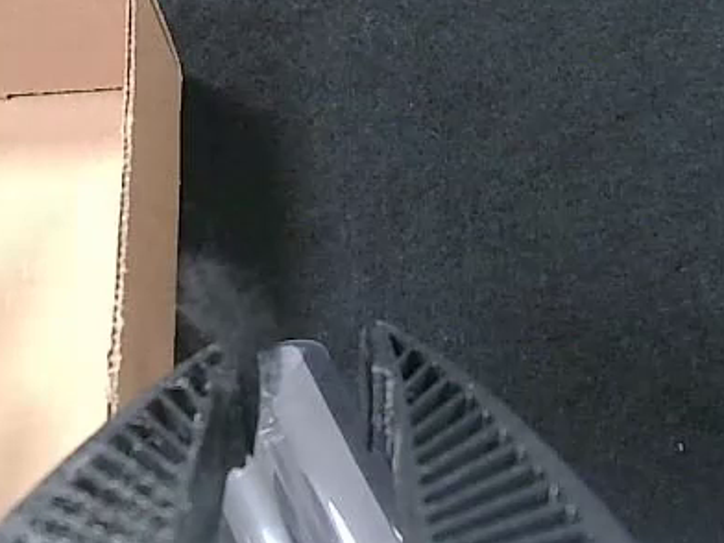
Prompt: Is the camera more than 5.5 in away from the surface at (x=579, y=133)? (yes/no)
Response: Yes.

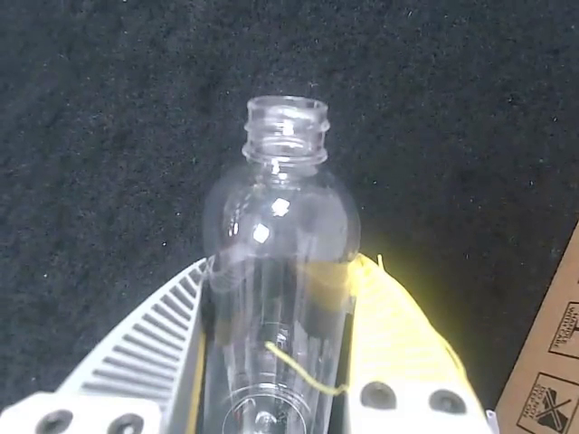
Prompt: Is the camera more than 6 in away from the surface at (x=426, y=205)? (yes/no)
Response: Yes.

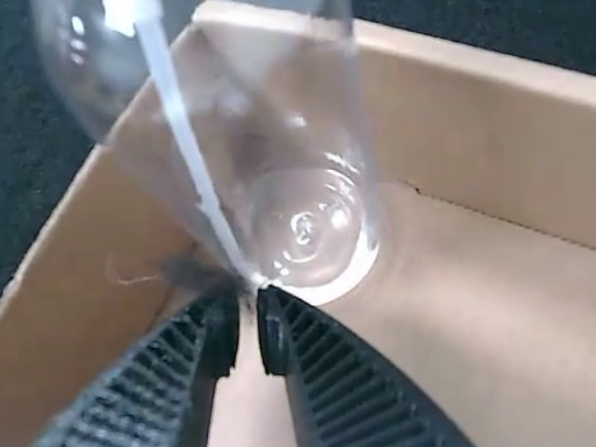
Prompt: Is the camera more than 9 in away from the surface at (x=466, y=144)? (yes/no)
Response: No.

